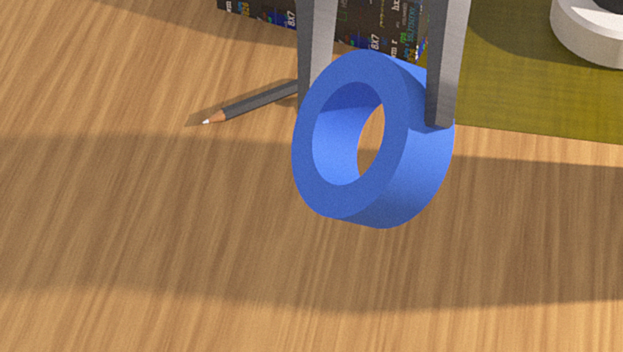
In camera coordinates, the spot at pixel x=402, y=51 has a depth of 84.5 cm.
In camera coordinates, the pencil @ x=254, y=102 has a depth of 81.2 cm.
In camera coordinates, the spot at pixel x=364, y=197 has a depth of 33.4 cm.
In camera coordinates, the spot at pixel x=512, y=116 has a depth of 81.0 cm.
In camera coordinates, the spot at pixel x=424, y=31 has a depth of 84.3 cm.
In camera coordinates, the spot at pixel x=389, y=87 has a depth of 33.5 cm.
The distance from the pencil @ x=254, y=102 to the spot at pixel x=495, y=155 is 17.3 cm.
